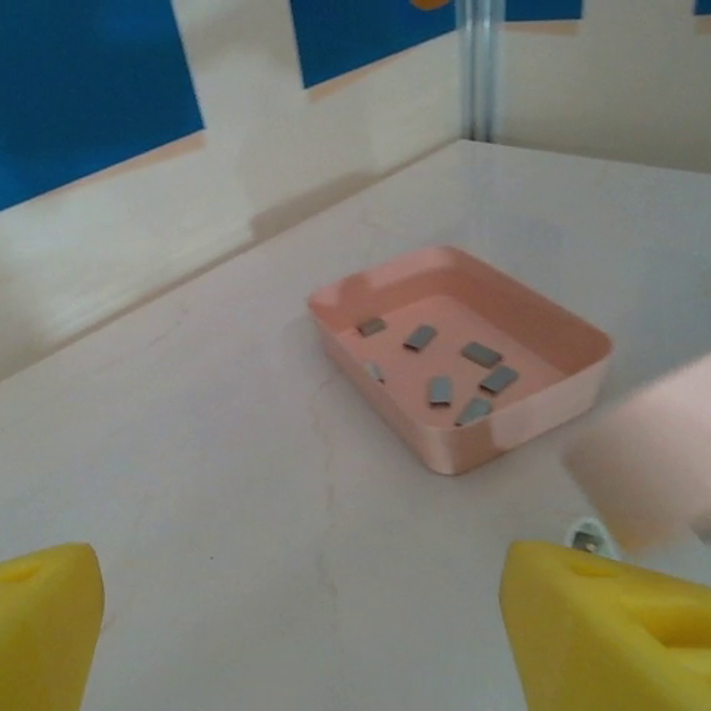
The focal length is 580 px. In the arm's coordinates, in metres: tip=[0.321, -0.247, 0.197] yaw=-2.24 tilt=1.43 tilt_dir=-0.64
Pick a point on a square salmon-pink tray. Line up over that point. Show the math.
Square salmon-pink tray: at (440, 288)
Going straight down, the gripper lands: below the picture
Gap right in the picture ≈ 0.089 m
Gap up in the picture ≈ 0.363 m
Picture right, in the arm's axes = (cos(yaw), sin(yaw)) = (cos(-2.24), sin(-2.24)) = (-0.620, -0.784)
Picture up, in the arm's axes = (-sin(yaw), cos(yaw)) = (0.784, -0.620)
Move = gap right × picture right + gap up × picture up = 0.089 × (-0.620, -0.784) + 0.363 × (0.784, -0.620) = (0.229, -0.295) m
New position = tip + move = (0.321, -0.247) + (0.229, -0.295) = (0.550, -0.542) m
Distance to move = √(0.229² + (-0.295)²) = 0.373 m
Already lined up (within 0.02 m)? 0.373 ≥ 0.02, so no
